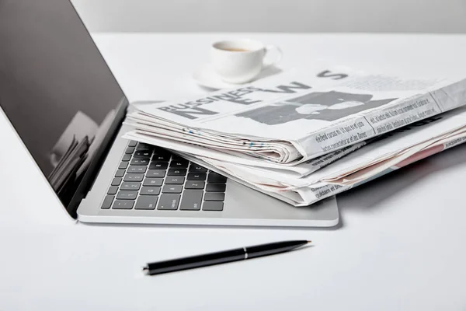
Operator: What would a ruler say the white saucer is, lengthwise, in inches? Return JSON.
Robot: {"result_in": 4.7}
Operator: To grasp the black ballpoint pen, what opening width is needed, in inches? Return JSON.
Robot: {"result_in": 0.4}
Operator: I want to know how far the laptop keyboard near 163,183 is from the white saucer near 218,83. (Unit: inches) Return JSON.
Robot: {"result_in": 12.4}
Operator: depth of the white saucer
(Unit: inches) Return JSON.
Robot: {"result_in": 42.5}
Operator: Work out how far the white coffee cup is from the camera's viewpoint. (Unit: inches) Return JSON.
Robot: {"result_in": 41.8}
